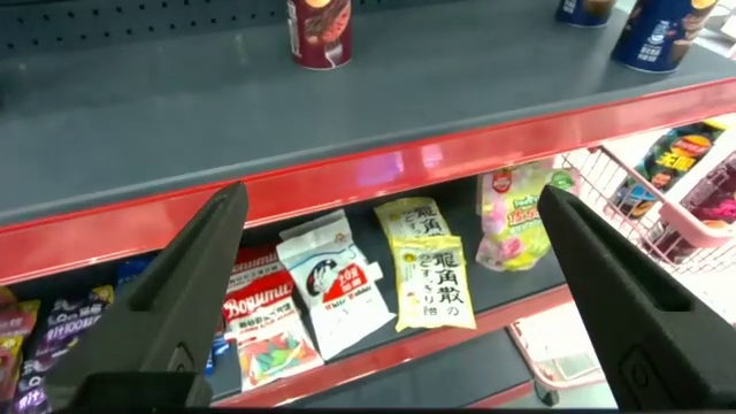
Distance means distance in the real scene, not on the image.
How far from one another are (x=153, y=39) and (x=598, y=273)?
0.542 m

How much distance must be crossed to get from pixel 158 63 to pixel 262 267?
382mm

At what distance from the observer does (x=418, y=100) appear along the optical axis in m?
0.349

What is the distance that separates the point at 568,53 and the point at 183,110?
0.411 meters

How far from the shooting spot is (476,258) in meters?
0.727

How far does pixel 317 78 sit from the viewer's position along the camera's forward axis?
0.385 meters

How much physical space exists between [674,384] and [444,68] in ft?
1.230

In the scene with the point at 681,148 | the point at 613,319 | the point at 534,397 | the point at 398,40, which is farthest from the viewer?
the point at 534,397

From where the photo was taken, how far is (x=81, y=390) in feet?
0.204

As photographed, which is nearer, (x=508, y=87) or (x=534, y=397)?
(x=508, y=87)

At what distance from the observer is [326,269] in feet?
2.163

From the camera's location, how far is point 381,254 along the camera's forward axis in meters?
0.735

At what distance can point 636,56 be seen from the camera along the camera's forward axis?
0.392 m

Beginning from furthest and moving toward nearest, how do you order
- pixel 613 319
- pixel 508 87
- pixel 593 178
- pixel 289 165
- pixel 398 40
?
pixel 593 178 → pixel 398 40 → pixel 508 87 → pixel 289 165 → pixel 613 319

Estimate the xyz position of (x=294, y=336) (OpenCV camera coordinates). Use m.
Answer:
(-0.113, 0.193, 0.605)

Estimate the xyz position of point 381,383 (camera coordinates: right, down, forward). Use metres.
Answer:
(0.040, 0.425, 0.957)

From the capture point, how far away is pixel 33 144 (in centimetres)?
31.7

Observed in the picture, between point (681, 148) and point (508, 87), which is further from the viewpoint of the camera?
point (681, 148)

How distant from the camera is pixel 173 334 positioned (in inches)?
3.09

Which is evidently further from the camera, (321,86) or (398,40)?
(398,40)

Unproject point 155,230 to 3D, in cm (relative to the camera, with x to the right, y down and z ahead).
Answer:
(-15.3, 1.0, 27.4)

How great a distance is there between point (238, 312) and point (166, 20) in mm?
428

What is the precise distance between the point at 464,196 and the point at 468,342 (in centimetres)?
43.2
